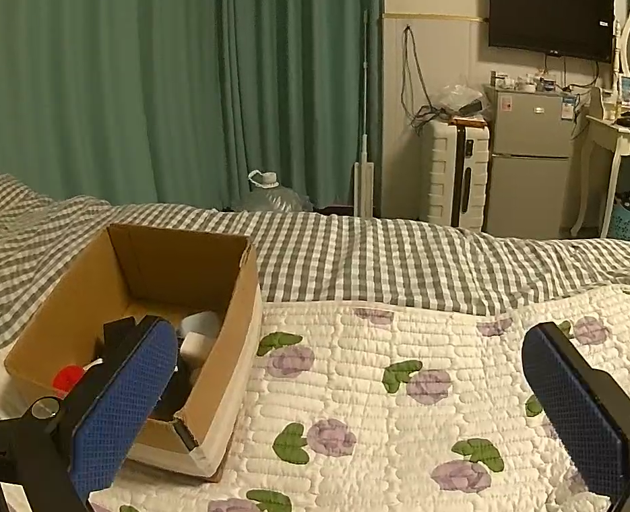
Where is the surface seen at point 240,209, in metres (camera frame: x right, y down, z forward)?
(-0.323, -0.197, 1.768)

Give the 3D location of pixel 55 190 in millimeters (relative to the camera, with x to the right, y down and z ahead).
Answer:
(-859, -182, 1168)

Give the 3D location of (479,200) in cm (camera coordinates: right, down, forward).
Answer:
(75.5, -24.5, 180.0)

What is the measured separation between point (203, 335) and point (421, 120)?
6.341ft

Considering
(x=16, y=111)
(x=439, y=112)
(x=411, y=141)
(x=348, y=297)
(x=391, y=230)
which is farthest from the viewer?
(x=411, y=141)

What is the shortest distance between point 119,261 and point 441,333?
1.248 ft

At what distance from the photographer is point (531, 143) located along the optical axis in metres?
1.652

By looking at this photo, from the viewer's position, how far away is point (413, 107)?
206.3 cm

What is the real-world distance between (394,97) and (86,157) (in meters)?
1.550

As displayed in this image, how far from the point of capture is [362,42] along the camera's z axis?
6.631 ft

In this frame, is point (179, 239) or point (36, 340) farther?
point (179, 239)

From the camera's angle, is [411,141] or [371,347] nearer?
[371,347]

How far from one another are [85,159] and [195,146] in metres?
0.794

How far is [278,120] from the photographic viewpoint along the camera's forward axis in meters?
2.288

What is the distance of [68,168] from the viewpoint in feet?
3.975

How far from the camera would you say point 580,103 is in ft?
5.744

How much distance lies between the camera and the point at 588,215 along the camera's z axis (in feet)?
6.440

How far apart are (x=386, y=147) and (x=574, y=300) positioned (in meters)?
1.887

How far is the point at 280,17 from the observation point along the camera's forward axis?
202.1 centimetres

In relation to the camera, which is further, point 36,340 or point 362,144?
point 362,144

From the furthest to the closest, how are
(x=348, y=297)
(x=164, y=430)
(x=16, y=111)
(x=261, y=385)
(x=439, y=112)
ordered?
(x=439, y=112) → (x=16, y=111) → (x=348, y=297) → (x=261, y=385) → (x=164, y=430)

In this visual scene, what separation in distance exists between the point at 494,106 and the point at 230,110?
144.8cm

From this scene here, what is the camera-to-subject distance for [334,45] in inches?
80.81
